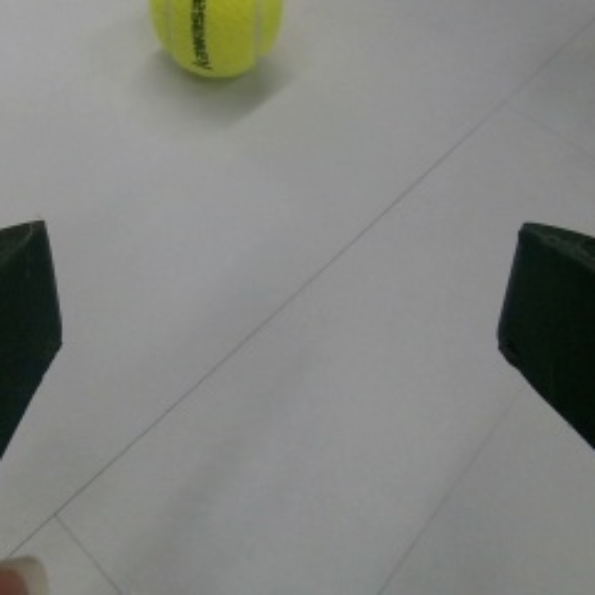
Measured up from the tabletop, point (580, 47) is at 0.000 m.
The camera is 0.188 m above the tabletop.
